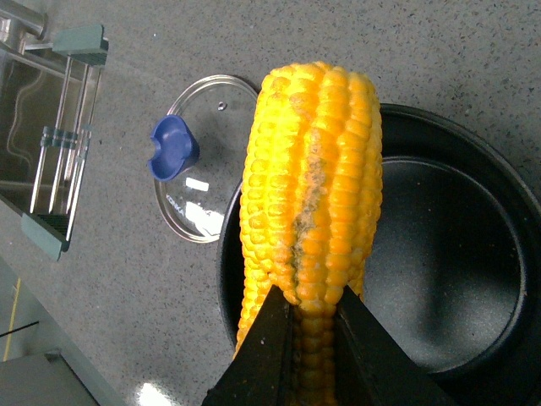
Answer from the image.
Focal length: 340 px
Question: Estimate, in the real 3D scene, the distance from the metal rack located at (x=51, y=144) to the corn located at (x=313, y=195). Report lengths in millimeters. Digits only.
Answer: 650

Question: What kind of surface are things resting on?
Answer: A speckled grey countertop

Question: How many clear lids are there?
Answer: There is one clear lid.

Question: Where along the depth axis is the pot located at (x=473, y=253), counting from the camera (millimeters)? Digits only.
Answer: 200

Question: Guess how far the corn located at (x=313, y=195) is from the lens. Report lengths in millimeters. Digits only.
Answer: 86

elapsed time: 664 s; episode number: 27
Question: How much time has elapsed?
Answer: The elapsed time is 664 s.

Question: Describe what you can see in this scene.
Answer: A gripper with dark fingers is holding a yellow ear of corn above a black pot on a speckled grey countertop. A clear lid with a blue knob lies beside the pot. At the upper left, a metal rack with grey-green ends sits over a sink.

